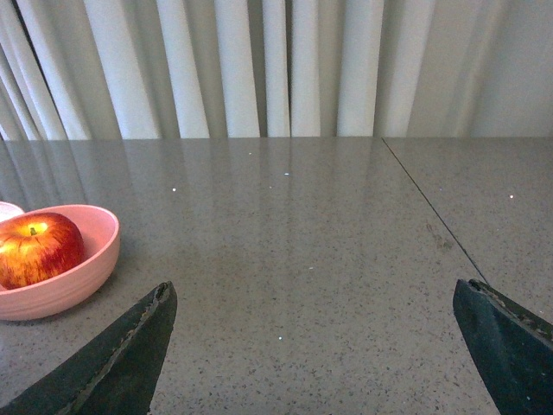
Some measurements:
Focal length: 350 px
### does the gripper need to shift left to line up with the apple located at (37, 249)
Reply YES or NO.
YES

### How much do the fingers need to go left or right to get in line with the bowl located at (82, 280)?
Left: 16.6 cm

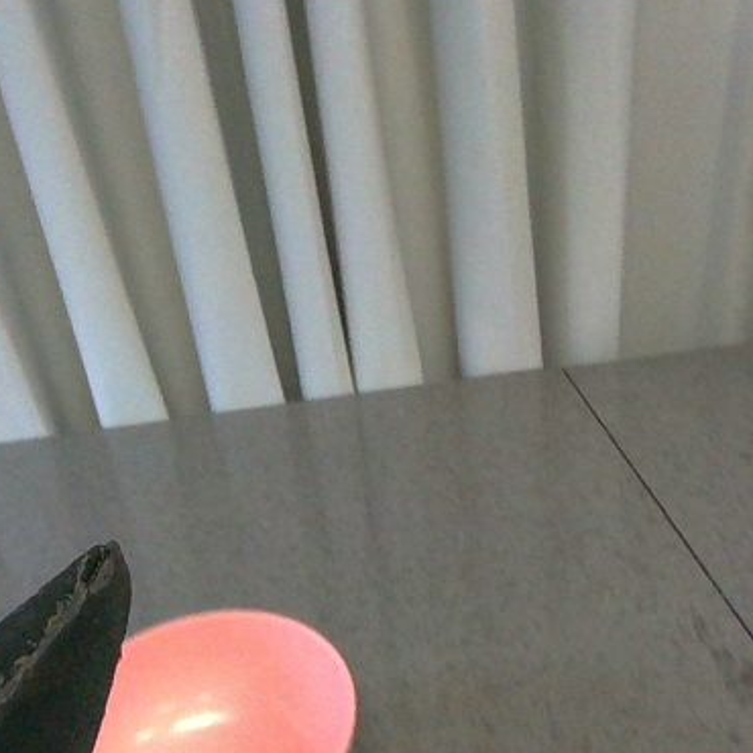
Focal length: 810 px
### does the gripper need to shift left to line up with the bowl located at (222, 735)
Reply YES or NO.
YES

